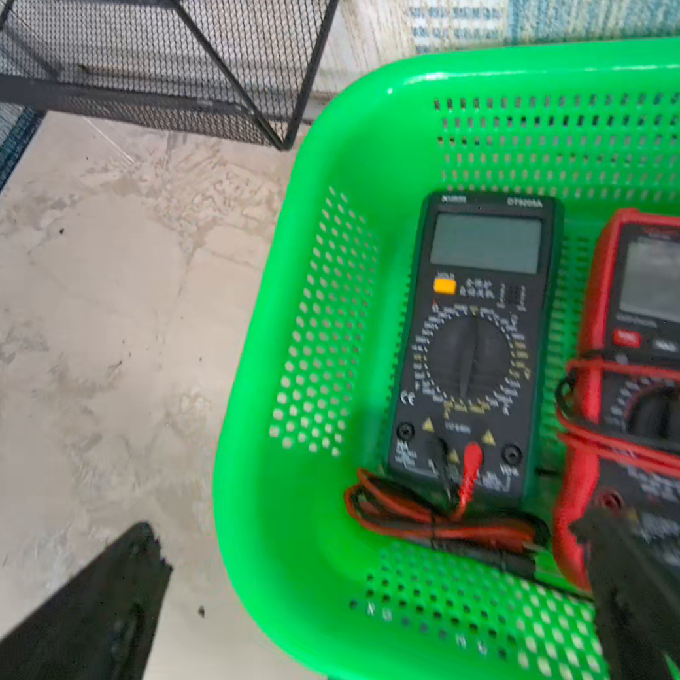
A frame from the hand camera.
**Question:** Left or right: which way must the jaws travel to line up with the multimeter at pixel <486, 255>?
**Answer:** right

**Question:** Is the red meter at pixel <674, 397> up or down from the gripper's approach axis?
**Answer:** down

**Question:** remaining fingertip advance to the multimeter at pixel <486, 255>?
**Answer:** ~18.5 centimeters

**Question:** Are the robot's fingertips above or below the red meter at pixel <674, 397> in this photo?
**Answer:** below

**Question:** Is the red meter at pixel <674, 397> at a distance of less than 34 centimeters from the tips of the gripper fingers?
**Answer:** yes

